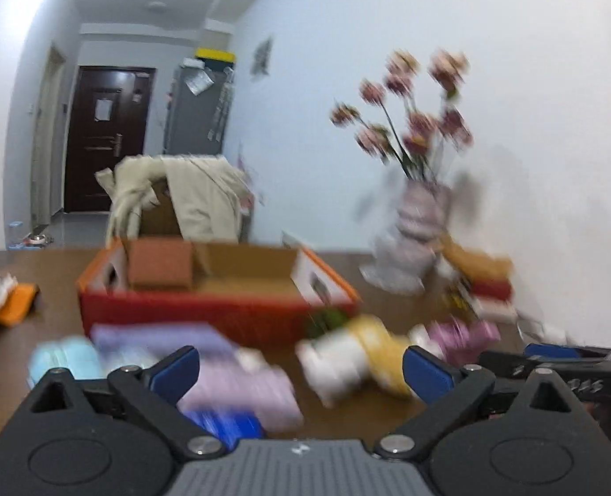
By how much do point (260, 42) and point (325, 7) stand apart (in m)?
0.994

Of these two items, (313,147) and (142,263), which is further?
(313,147)

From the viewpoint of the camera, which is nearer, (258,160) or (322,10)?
(322,10)

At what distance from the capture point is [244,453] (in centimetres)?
5.4

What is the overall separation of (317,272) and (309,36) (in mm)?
1606

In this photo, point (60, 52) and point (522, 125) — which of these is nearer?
point (522, 125)

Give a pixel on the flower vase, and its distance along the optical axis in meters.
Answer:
(414, 234), 0.811 meters

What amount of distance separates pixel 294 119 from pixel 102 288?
1.566 metres

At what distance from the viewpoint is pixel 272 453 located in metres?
0.054

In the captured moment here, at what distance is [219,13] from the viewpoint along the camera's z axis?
284.4 cm

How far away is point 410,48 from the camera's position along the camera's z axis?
0.942 metres

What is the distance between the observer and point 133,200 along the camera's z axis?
3.437 feet

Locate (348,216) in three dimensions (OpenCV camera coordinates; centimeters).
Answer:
(16.6, -12.2, 127.0)

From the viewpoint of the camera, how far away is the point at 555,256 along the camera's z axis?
0.571 metres

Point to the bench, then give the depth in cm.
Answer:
[348, 419], 27.9 cm

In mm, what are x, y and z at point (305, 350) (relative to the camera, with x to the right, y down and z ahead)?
(0, 103, 322)

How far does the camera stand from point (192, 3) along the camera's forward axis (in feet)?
9.133

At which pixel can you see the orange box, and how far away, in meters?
(216, 309), 0.342 meters

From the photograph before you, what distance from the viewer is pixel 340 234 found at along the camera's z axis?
1315 mm

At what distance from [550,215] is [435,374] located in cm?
69.5
